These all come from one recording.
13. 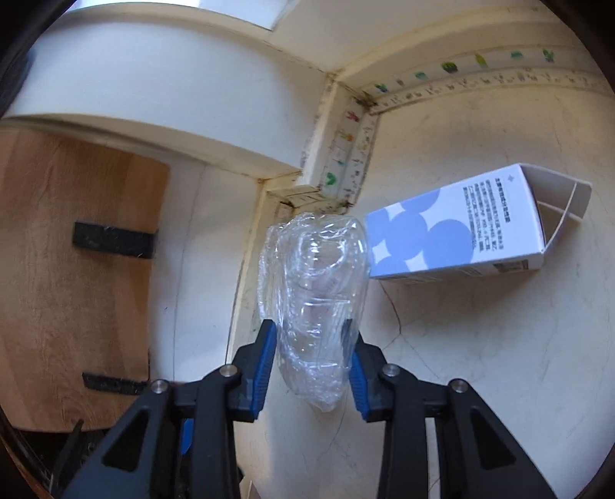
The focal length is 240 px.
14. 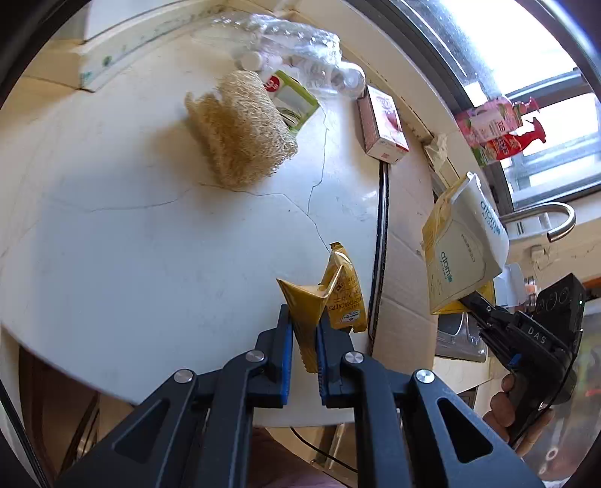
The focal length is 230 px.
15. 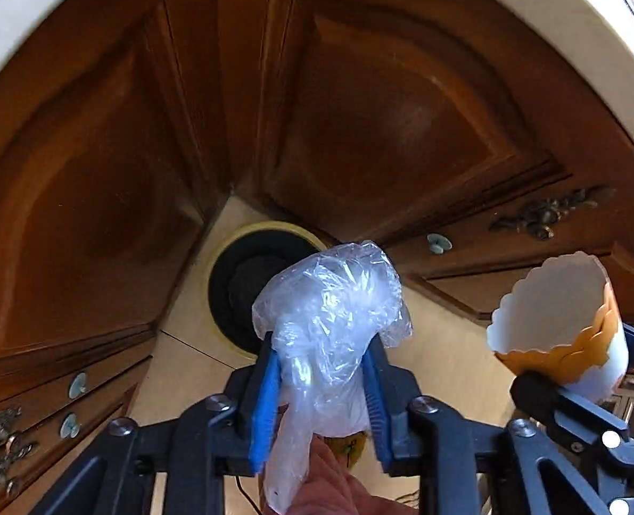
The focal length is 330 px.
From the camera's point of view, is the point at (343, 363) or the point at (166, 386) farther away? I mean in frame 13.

the point at (343, 363)

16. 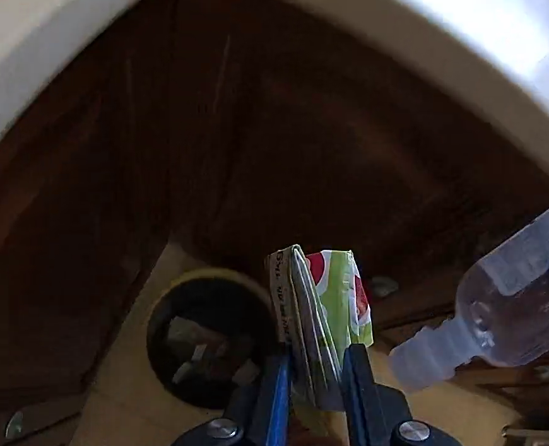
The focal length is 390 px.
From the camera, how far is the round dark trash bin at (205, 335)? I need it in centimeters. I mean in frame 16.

approx. 70 centimetres

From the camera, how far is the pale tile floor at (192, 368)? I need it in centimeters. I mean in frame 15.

approx. 71 centimetres

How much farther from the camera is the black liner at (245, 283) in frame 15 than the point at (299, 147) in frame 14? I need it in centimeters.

53 centimetres

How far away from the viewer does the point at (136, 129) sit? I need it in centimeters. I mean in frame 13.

approx. 12 centimetres

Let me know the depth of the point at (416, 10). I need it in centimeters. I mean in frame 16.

approx. 18 centimetres

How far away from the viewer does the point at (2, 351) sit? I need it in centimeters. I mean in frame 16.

approx. 27 centimetres

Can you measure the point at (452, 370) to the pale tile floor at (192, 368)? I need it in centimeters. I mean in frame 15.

approx. 70 centimetres

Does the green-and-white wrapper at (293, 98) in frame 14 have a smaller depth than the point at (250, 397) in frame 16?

no

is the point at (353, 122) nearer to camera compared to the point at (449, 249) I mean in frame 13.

no

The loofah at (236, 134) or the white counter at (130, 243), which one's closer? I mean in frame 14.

the white counter

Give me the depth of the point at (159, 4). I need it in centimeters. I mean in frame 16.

approx. 24 centimetres

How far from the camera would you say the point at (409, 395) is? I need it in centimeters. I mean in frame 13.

approx. 6 centimetres

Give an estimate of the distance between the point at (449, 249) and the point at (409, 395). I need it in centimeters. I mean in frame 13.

approx. 5 centimetres

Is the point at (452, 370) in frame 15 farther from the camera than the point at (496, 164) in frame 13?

yes

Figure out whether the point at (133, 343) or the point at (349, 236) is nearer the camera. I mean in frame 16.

the point at (349, 236)

